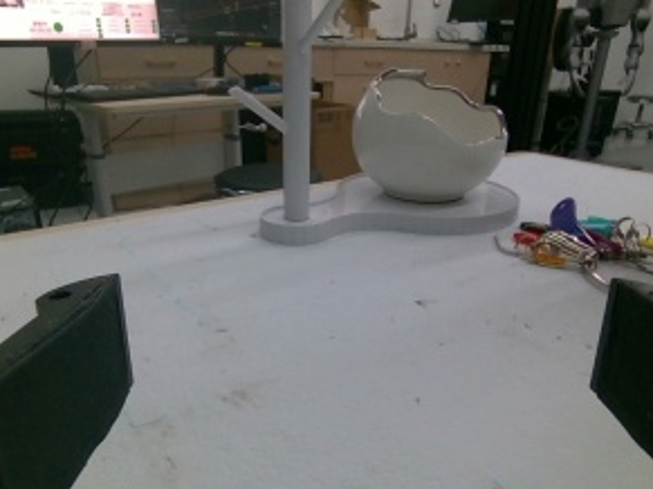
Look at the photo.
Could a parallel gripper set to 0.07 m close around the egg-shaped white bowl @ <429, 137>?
no
